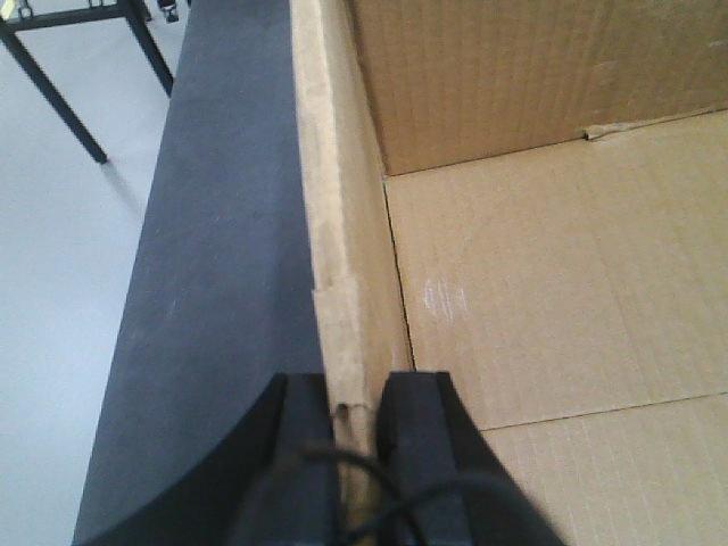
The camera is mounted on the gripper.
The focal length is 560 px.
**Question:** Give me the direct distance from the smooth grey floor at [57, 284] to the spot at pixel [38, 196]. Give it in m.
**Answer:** 0.458

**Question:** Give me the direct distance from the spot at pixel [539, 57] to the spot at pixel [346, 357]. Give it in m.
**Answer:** 0.235

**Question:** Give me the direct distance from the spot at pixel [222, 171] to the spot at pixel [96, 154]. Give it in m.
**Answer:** 1.843

